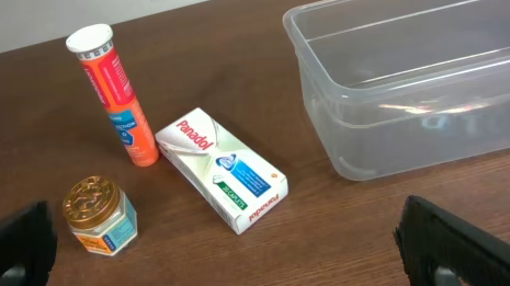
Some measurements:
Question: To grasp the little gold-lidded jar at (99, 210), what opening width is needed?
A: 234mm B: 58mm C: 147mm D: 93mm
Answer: B

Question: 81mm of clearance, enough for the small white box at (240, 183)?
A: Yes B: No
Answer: A

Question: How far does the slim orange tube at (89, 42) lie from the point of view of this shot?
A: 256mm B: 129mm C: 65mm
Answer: A

